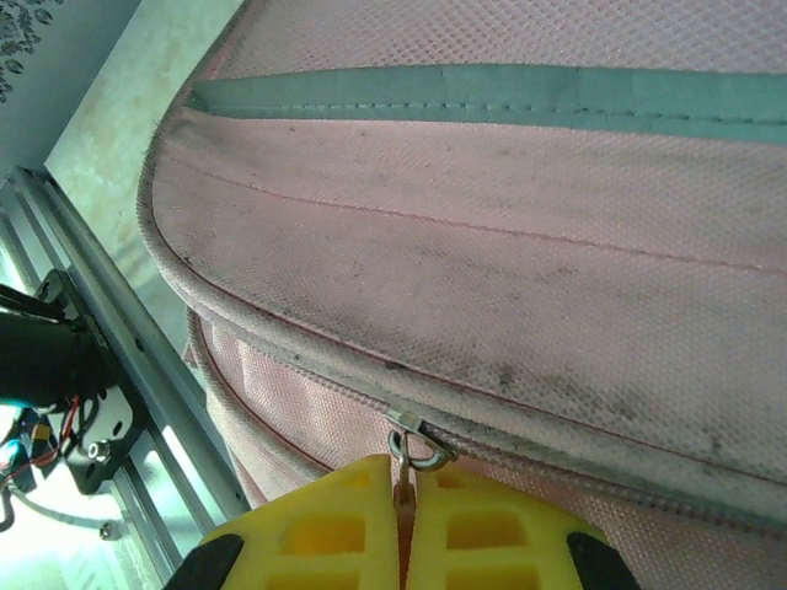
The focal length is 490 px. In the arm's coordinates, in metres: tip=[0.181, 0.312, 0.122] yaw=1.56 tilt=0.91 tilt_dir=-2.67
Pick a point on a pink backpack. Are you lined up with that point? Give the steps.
Pink backpack: at (501, 246)
Spot straight below the gripper: (545, 472)
Gap right in the picture ≈ 0.027 m (as if seen from straight overhead; perspective puts the point's pixel left of the landing spot)
Gap up in the picture ≈ 0.041 m
Picture right, in the arm's axes = (cos(yaw), sin(yaw)) = (cos(1.56), sin(1.56)) = (0.011, 1.000)
Picture up, in the arm's axes = (-sin(yaw), cos(yaw)) = (-1.000, 0.011)
Move = gap right × picture right + gap up × picture up = 0.027 × (0.011, 1.000) + 0.041 × (-1.000, 0.011) = (-0.041, 0.027) m
New position = tip + move = (0.181, 0.312) + (-0.041, 0.027) = (0.140, 0.339) m
Distance to move = √((-0.041)² + 0.027²) = 0.049 m
Lined up (within 0.02 m)? 0.049 ≥ 0.02, so no
